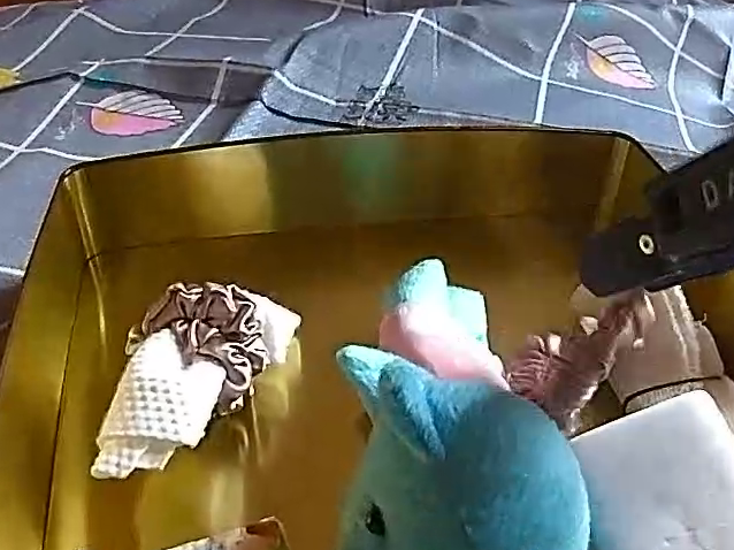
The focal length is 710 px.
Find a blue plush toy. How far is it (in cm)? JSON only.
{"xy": [466, 476], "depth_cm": 16.0}
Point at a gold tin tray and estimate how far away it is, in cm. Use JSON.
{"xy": [312, 222], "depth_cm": 33.8}
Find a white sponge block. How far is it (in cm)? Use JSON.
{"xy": [689, 544], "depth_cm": 18.4}
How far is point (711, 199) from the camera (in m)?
0.125
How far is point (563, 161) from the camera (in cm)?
32.2
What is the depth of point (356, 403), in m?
0.271
